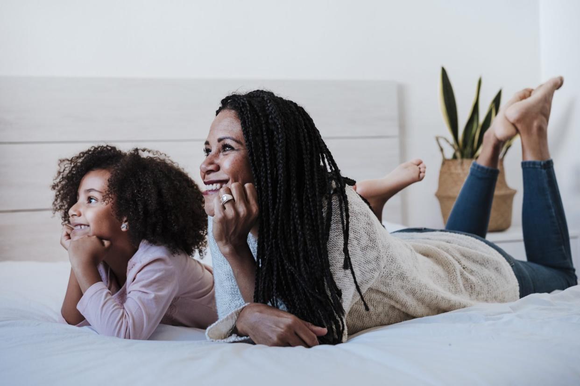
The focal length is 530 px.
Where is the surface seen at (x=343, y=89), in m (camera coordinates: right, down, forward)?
(0.27, -0.52, 2.64)

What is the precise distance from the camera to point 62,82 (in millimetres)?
2283

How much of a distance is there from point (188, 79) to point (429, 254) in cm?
163

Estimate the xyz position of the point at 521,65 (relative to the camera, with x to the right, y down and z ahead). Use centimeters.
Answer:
(130, -72, 298)

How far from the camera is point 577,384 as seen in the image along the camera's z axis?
653mm

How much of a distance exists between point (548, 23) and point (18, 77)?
2.73 m

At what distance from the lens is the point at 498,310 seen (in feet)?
3.07

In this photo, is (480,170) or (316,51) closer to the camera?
(480,170)

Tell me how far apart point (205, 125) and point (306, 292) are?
5.70ft

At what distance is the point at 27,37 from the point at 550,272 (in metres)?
2.24

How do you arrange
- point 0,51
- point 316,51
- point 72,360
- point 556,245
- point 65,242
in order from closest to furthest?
point 72,360
point 65,242
point 556,245
point 0,51
point 316,51

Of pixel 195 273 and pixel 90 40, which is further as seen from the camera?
pixel 90 40

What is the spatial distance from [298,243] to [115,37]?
1.94 m

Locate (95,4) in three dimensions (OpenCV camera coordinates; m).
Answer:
(-0.88, -0.85, 2.39)

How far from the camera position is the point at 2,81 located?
2211mm

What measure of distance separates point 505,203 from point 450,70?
0.80m

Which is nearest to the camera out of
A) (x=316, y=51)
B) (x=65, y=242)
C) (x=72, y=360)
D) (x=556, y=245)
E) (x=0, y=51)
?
(x=72, y=360)

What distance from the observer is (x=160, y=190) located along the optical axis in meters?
1.15

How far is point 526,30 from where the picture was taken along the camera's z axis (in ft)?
9.81

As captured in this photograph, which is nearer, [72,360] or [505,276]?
[72,360]

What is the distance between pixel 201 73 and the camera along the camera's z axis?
2.54 metres

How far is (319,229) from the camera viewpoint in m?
0.85

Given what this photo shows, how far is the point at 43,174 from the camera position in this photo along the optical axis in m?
2.27
